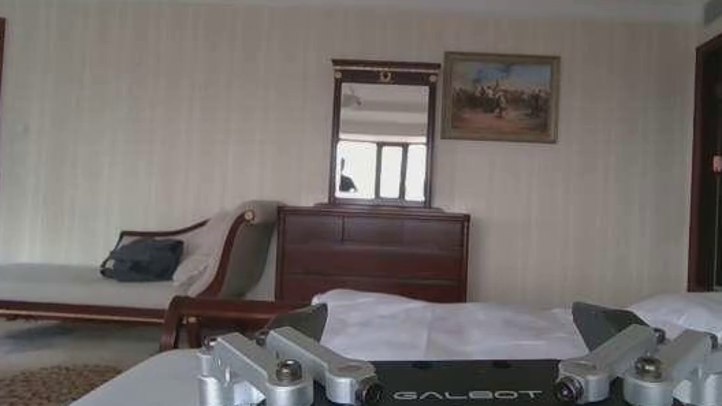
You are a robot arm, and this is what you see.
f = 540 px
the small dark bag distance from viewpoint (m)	3.13
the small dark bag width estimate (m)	0.26
